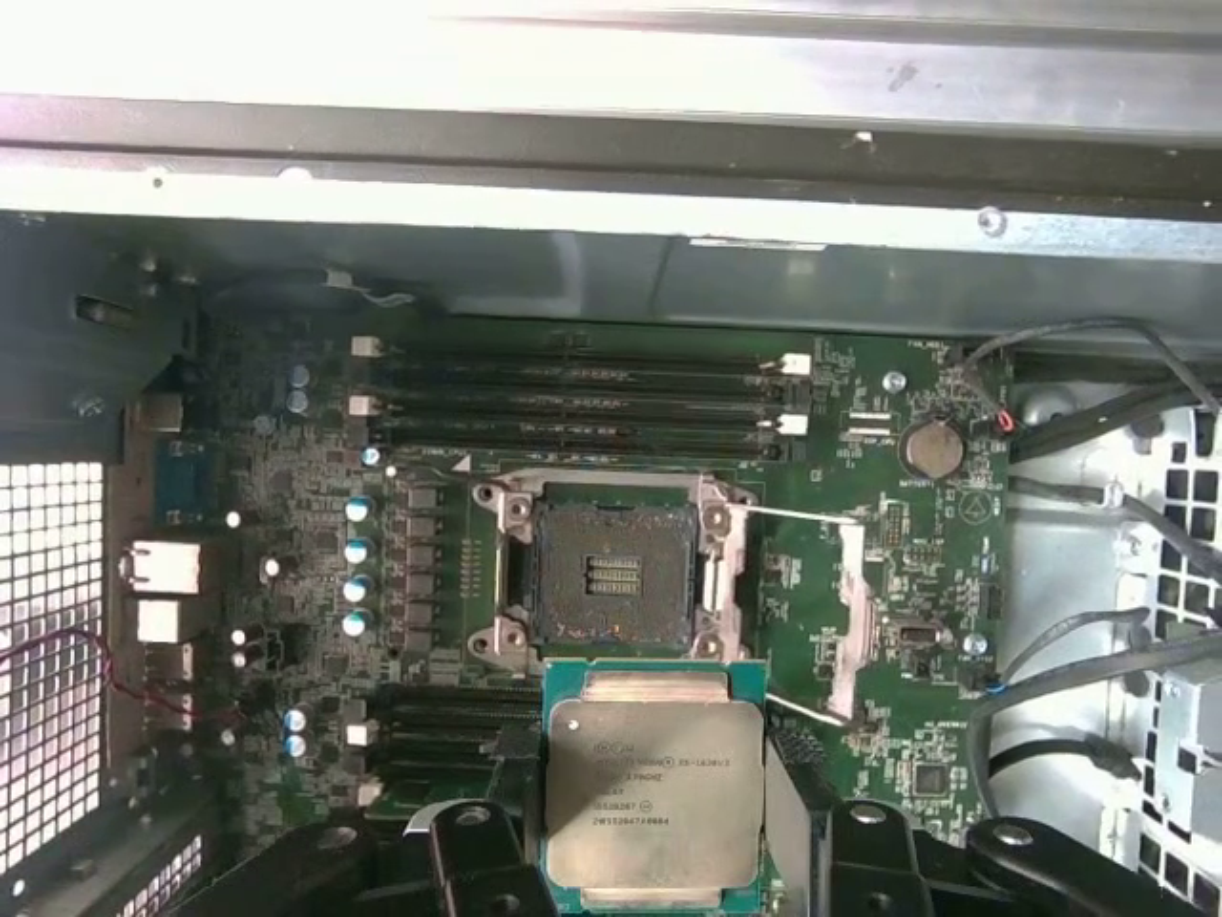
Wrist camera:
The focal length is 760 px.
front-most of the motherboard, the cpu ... The cpu
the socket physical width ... 0.058 m
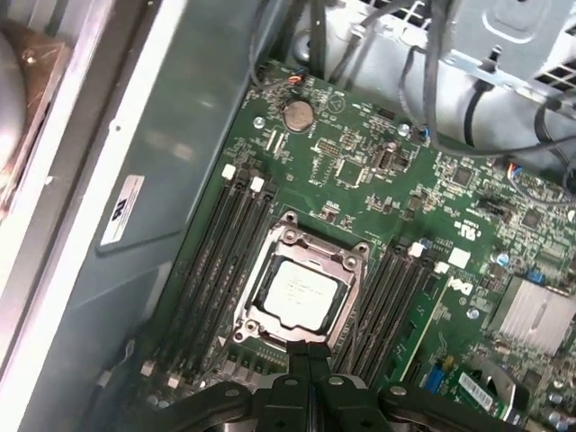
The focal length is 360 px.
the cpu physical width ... 0.045 m
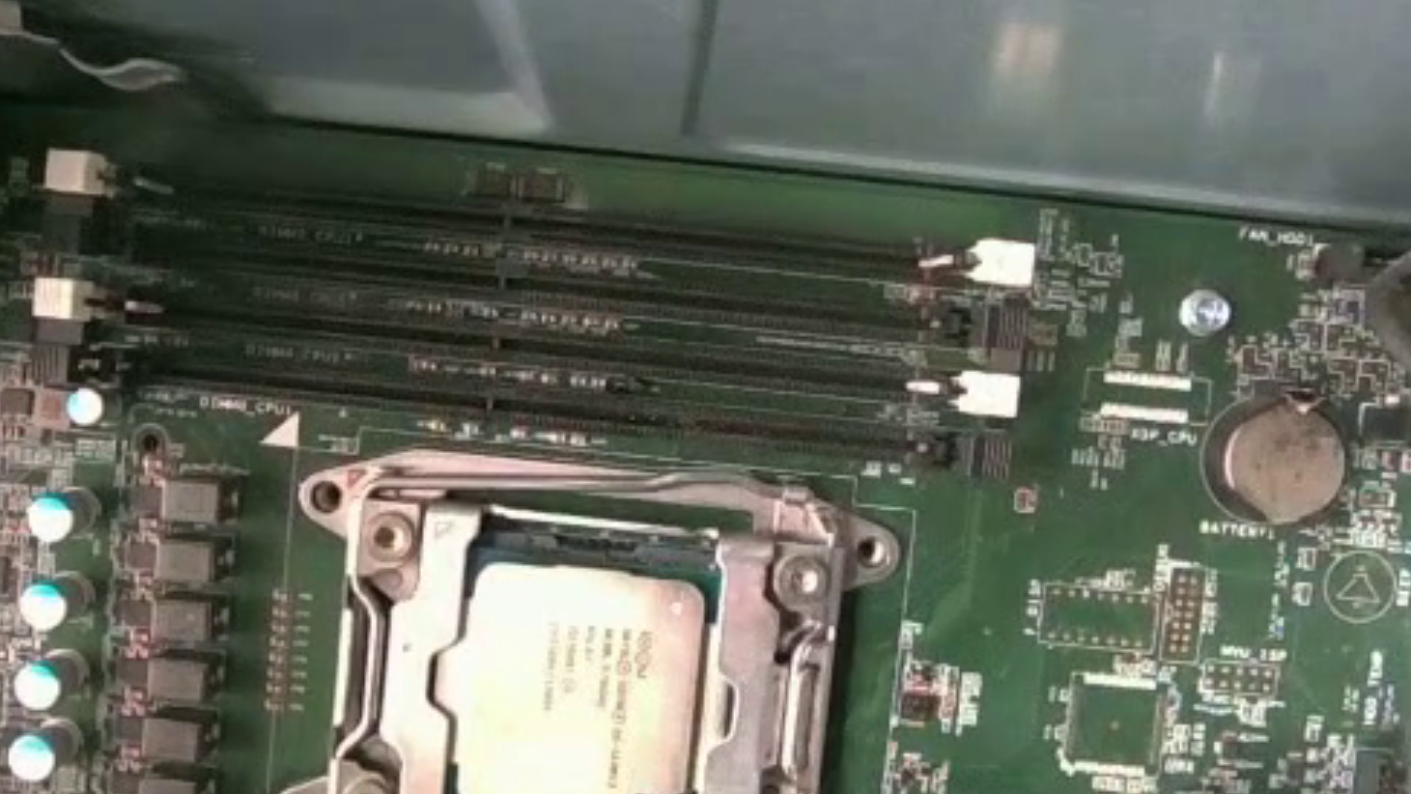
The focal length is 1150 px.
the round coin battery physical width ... 0.023 m
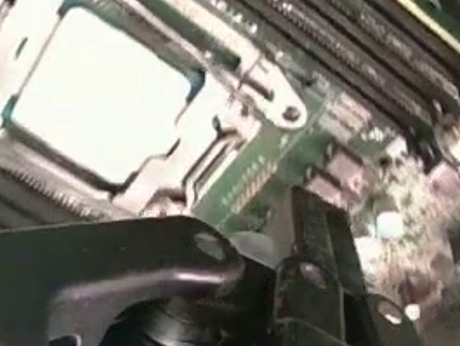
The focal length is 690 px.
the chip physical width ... 0.044 m
